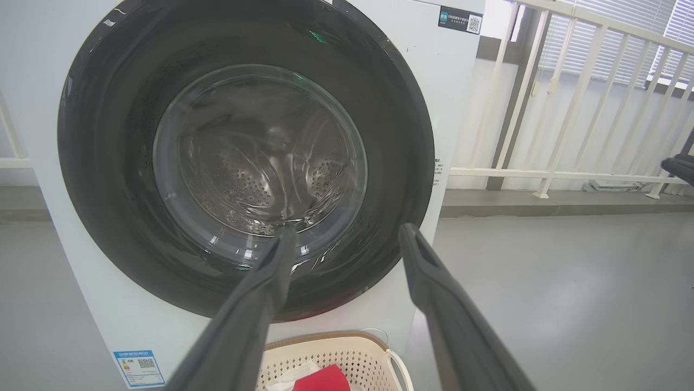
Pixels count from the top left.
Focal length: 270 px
Q1. Could you tell me how far apart the surface at (617, 29) and the surface at (87, 205) really are?
(A) 211.4 cm (B) 128.2 cm (C) 348.7 cm
A1. A

Q2. Between the surface at (581, 193) and the surface at (617, 29), which is at greater depth?
(A) the surface at (581, 193) (B) the surface at (617, 29)
A2. A

Q3. Work out how far the surface at (413, 86) is from the camera's viewpoint.
(A) 70.4 cm (B) 34.8 cm
A3. B

Q4. What's the camera depth reading for the surface at (87, 205)?
(A) 17.1 cm (B) 31.6 cm
A4. B

Q5. Along the camera's depth axis, how much farther is the surface at (570, 176) than the surface at (445, 161)?
(A) 121.9 cm (B) 249.4 cm (C) 510.3 cm (D) 59.6 cm
A5. A

